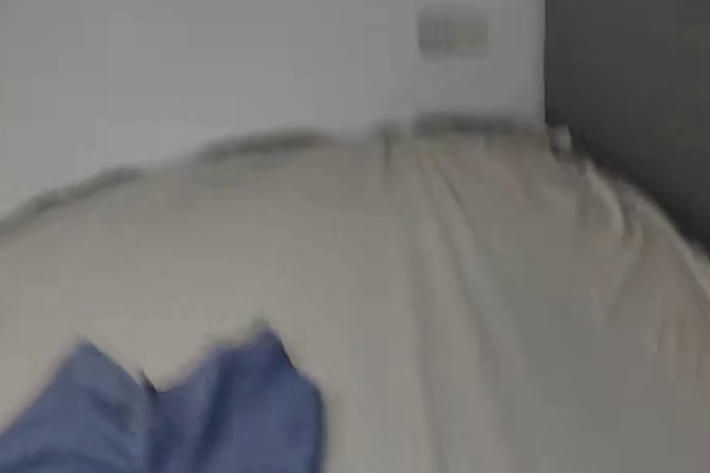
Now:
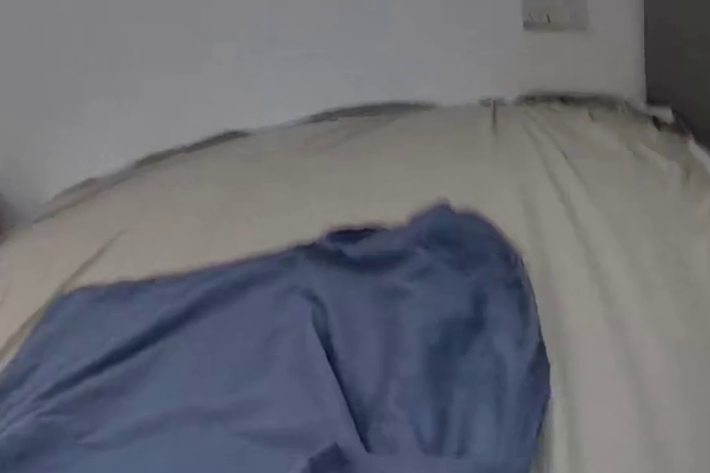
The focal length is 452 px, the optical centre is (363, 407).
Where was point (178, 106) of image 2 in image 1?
[68, 143]
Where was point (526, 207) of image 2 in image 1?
[413, 269]
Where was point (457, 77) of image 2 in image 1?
[351, 104]
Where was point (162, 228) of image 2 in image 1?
[51, 297]
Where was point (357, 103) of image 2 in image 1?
[249, 135]
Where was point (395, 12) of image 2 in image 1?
[288, 39]
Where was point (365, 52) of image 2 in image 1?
[257, 82]
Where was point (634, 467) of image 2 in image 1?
out of view
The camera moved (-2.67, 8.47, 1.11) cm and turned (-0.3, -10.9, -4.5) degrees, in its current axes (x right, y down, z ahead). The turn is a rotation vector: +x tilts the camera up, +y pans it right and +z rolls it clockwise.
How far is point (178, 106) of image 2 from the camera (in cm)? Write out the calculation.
Same point in image 1: (68, 143)
Lens distortion: too large to triangulate
Depth by eye ≈ 107.4 cm
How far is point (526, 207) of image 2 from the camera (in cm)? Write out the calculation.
Same point in image 1: (413, 269)
Lens distortion: too large to triangulate
Depth by eye ≈ 50.4 cm
